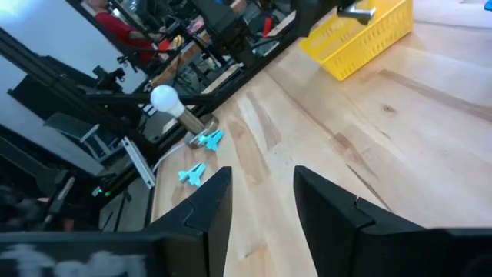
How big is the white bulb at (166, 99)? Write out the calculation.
Real size: about 7.9 cm
Endpoints: (154, 88), (181, 114)
Size in pixels = sqrt((181 - 154)^2 + (114 - 88)^2) = 37 px
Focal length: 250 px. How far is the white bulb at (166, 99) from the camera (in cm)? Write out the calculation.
Depth = focal length * real size / size in pixels = 250 * 7.9 / 37 = 53.4 cm
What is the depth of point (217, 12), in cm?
55.5
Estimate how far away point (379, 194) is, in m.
0.251
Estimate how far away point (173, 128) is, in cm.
71.0
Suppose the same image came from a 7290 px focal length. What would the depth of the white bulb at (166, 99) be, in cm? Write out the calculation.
Depth = focal length * real size / size in pixels = 7290 * 7.9 / 37 = 1556.5 cm
